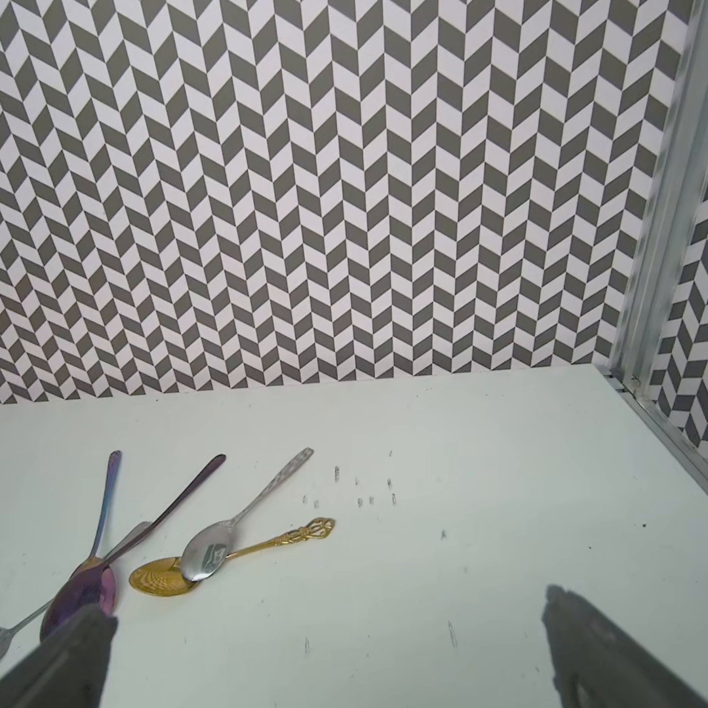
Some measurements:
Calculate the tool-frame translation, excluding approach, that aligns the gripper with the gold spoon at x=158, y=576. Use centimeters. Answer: 11.4 to the left, 21.0 down
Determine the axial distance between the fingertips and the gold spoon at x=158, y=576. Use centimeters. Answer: 18.0
